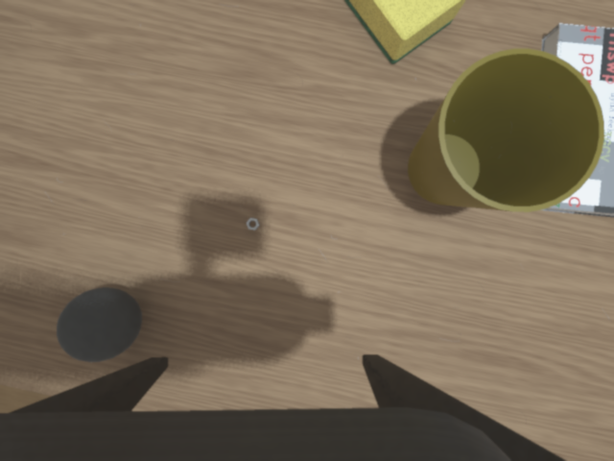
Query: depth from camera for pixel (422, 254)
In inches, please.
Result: ~10.8 inches
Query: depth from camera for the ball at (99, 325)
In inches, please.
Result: ~8.9 inches
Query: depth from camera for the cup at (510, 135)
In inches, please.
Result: ~9.1 inches
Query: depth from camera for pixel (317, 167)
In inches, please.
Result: ~10.9 inches
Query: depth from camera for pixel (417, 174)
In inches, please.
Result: ~9.5 inches
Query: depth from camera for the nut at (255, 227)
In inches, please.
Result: ~10.7 inches
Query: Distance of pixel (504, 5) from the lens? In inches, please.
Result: ~10.9 inches
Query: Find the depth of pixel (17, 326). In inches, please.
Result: ~11.0 inches
